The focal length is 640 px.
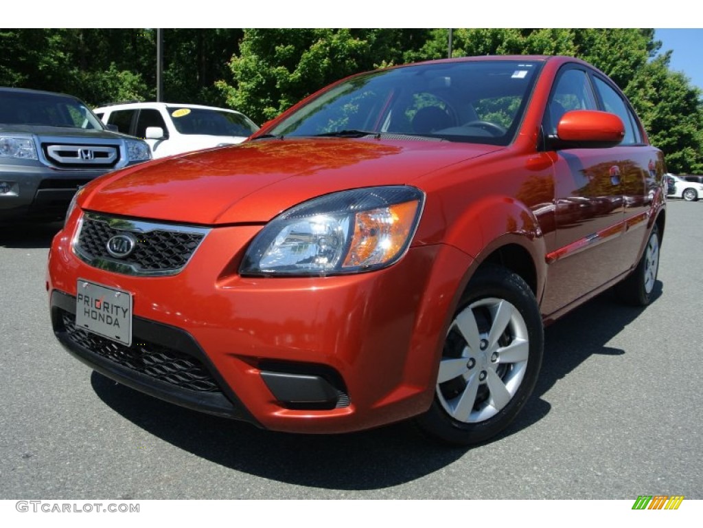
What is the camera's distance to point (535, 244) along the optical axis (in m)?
2.63

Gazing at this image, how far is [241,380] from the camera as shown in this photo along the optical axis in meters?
1.96

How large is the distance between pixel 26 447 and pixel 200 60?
2974 centimetres

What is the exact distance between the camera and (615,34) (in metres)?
34.8

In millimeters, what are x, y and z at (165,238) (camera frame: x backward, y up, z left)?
(-2090, 84, 608)

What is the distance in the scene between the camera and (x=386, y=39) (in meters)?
20.0

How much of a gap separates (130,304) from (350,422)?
0.82 meters

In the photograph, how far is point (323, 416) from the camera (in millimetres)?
1974

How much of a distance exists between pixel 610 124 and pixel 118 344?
2259mm

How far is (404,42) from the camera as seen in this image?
28062 mm

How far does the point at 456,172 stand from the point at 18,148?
5266 millimetres

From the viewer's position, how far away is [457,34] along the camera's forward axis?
25.4 metres

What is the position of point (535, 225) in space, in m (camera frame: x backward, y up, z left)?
(-2.63, 0.16, -0.76)

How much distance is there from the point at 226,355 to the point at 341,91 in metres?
2.18

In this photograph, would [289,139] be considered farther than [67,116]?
No

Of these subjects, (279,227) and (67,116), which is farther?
(67,116)

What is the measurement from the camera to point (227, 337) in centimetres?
193

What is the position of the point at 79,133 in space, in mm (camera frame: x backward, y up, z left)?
(-6730, 1380, 2865)

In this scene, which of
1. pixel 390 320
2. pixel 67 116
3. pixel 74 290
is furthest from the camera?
pixel 67 116

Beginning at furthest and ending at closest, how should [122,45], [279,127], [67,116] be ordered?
[122,45] > [67,116] > [279,127]

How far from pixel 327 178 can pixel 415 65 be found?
5.97ft

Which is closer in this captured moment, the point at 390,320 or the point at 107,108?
the point at 390,320

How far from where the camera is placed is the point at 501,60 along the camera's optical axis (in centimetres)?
336
